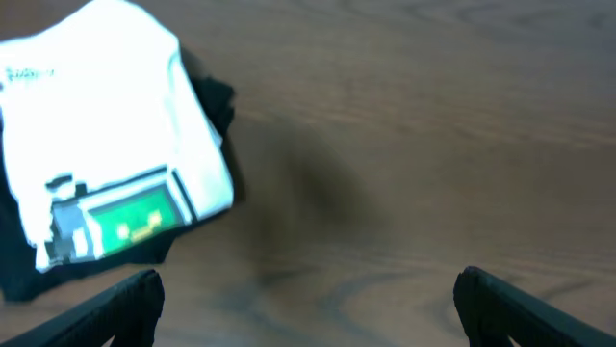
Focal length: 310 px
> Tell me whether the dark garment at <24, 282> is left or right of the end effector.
Left
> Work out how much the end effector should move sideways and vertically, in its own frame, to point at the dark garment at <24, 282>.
Left: 26.7 centimetres, down: 14.7 centimetres
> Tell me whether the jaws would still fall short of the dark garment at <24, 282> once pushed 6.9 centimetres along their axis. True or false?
True
